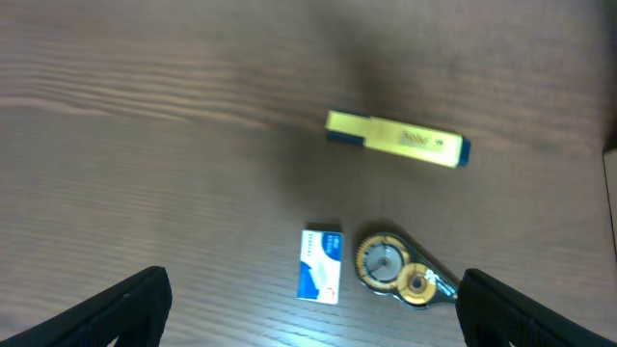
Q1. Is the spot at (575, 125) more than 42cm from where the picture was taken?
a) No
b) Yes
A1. a

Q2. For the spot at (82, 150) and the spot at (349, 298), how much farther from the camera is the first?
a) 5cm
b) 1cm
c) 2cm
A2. a

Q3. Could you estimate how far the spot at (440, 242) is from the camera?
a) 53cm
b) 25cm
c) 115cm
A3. b

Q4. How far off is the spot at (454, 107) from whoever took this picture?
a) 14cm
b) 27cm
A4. b

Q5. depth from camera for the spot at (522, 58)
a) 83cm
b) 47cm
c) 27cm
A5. c

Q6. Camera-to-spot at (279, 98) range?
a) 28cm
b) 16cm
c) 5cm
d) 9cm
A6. a

